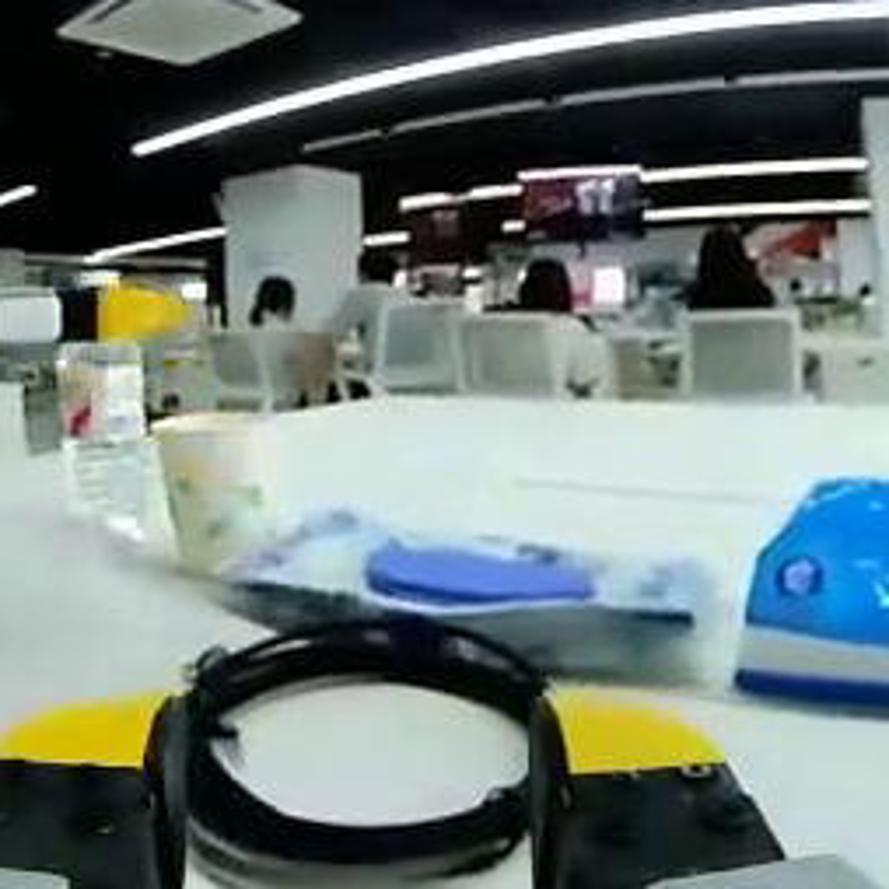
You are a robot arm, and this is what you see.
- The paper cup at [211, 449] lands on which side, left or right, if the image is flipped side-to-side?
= right
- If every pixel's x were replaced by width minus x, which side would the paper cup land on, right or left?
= right
